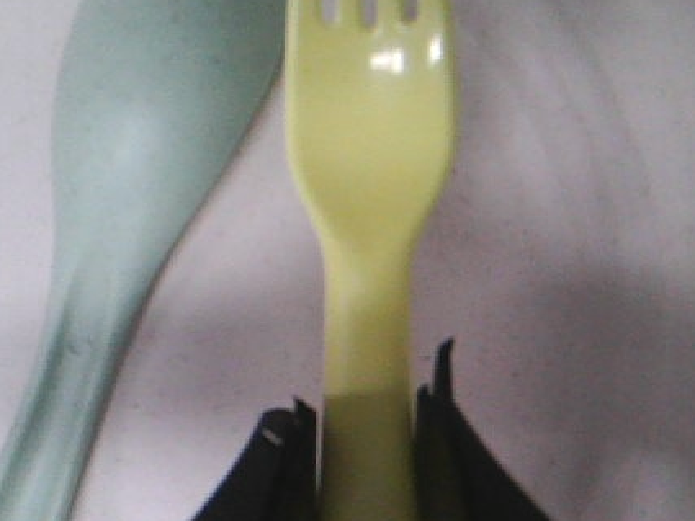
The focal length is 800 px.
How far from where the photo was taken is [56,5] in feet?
0.48

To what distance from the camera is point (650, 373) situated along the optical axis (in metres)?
0.15

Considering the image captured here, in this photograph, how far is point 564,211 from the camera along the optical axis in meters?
0.15

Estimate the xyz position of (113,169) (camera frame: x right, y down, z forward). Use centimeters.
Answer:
(-4.0, -1.6, 13.8)

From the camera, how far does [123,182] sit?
138 mm

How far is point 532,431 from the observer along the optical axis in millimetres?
154

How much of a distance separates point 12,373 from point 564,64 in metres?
0.12

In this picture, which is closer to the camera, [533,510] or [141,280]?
[533,510]

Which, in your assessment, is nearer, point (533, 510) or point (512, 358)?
point (533, 510)

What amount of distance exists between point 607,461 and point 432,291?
0.04 m

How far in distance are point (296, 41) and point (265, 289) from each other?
0.05m

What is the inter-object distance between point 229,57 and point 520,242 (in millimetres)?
62

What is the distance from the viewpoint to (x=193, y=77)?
0.14 meters

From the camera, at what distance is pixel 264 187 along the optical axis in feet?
0.49

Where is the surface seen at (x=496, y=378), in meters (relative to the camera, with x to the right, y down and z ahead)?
(0.028, 0.022, 0.154)

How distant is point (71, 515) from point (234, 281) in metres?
0.06

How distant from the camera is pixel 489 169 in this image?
149 mm

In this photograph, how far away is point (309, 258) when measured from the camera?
0.15 metres

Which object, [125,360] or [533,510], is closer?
[533,510]

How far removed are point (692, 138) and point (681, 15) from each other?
0.066ft

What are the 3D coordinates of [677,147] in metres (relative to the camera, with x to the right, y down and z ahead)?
(0.056, -0.019, 0.137)
